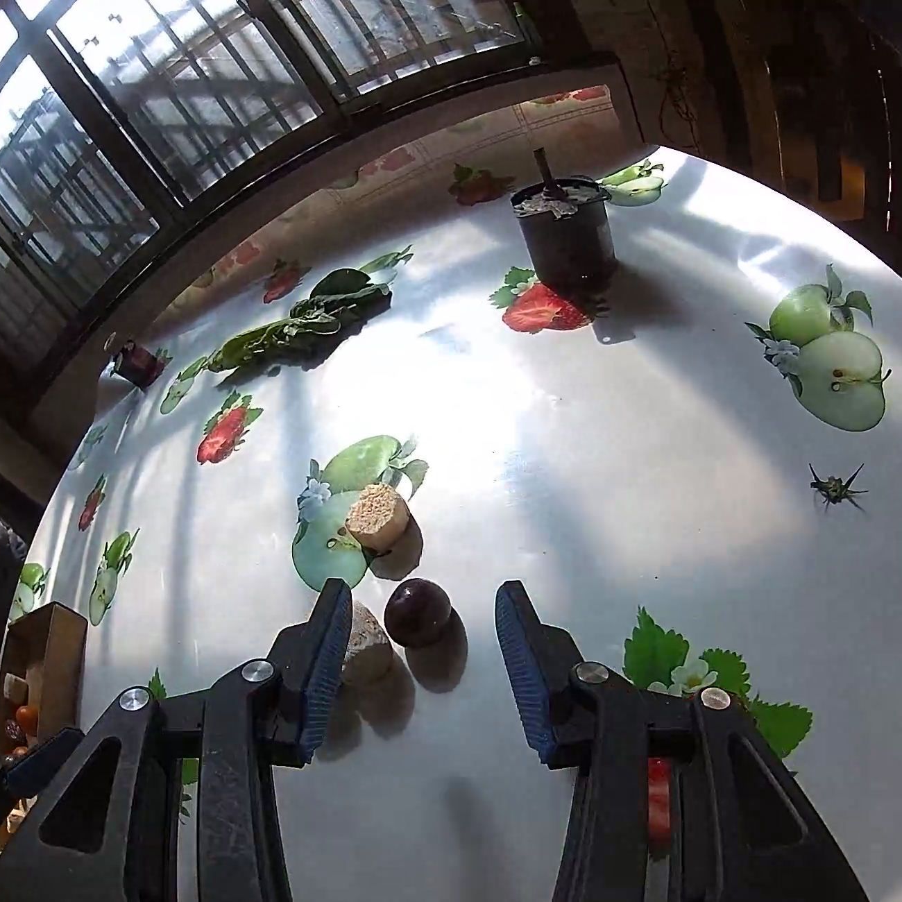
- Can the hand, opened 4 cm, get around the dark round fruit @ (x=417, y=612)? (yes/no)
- yes
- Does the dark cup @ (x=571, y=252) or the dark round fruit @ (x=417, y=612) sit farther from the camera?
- the dark cup
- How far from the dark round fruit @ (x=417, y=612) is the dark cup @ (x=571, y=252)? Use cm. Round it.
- 22 cm
